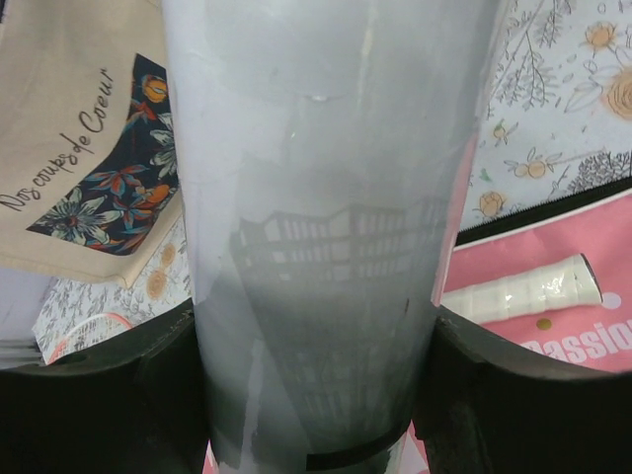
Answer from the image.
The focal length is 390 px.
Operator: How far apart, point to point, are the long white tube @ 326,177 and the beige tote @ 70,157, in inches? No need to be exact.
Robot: 14in
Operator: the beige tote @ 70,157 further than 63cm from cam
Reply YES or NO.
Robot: NO
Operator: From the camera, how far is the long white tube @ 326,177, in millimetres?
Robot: 60mm
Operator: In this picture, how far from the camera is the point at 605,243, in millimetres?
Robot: 231mm
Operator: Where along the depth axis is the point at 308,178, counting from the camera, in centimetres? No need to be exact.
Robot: 6cm
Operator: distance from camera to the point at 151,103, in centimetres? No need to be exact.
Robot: 36cm
